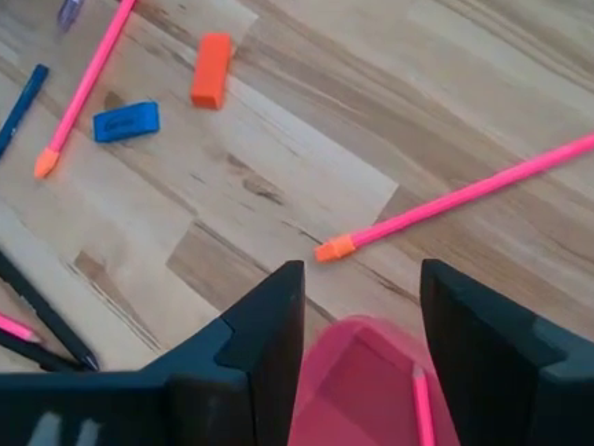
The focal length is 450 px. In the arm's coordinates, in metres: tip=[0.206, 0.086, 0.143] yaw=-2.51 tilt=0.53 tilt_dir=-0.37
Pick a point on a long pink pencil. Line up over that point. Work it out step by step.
Long pink pencil: at (343, 244)
Going straight down, the gripper lands at: (427, 255)
Gap right in the picture ≈ -0.048 m
Gap up in the picture ≈ 0.005 m
Picture right, in the arm's axes = (cos(yaw), sin(yaw)) = (cos(-2.51), sin(-2.51)) = (-0.807, -0.590)
Picture up, in the arm's axes = (-sin(yaw), cos(yaw)) = (0.590, -0.807)
Move = gap right · picture right + gap up · picture up = -0.048 · (-0.807, -0.590) + 0.005 · (0.590, -0.807) = (0.042, 0.024) m
Target = tip + move = (0.206, 0.086) + (0.042, 0.024) = (0.248, 0.110) m
Length of the move = √(0.042² + 0.024²) = 0.048 m
Lined up before moving (within 0.02 m)? 0.048 ≥ 0.02, so no
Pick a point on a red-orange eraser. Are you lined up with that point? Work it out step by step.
Red-orange eraser: at (215, 48)
Going straight down, the gripper lands at: (427, 255)
Gap right in the picture ≈ -0.139 m
Gap up in the picture ≈ 0.139 m
Picture right, in the arm's axes = (cos(yaw), sin(yaw)) = (cos(-2.51), sin(-2.51)) = (-0.807, -0.590)
Picture up, in the arm's axes = (-sin(yaw), cos(yaw)) = (0.590, -0.807)
Move = gap right · picture right + gap up · picture up = -0.139 · (-0.807, -0.590) + 0.139 · (0.590, -0.807) = (0.194, -0.030) m
Target = tip + move = (0.206, 0.086) + (0.194, -0.030) = (0.400, 0.056) m
Length of the move = √(0.194² + (-0.030)²) = 0.196 m
Lined up (within 0.02 m)? 0.196 ≥ 0.02, so no
